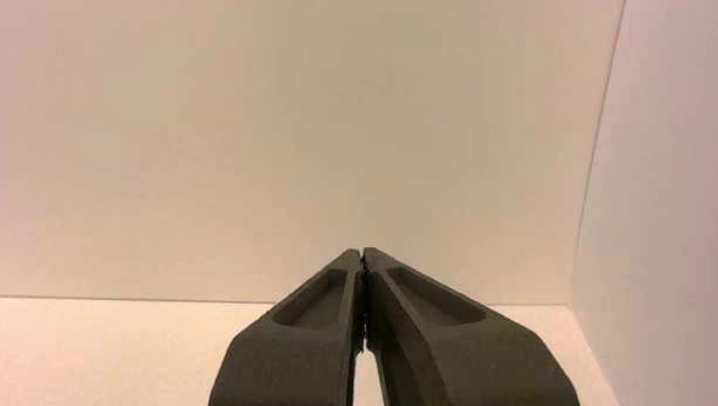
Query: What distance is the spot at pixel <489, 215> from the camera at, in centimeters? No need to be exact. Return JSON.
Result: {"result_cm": 60}
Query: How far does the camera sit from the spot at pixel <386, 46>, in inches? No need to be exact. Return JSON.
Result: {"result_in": 20}
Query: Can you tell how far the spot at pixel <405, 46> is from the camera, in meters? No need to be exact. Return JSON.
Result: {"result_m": 0.51}
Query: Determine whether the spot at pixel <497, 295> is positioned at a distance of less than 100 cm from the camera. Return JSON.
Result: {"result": true}
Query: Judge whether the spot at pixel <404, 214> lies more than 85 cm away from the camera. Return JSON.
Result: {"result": false}
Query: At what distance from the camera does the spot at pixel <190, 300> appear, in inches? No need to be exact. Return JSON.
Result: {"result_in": 26}
